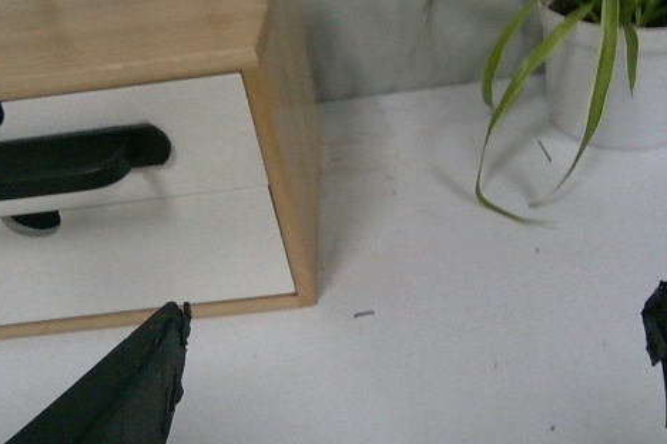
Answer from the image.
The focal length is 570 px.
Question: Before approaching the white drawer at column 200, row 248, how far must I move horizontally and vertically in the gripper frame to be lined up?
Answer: left 11.2 centimetres; down 17.0 centimetres

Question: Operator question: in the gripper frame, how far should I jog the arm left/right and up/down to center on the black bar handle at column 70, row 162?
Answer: left 16.7 centimetres; down 8.4 centimetres

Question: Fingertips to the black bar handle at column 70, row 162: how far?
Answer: approx. 27.8 centimetres

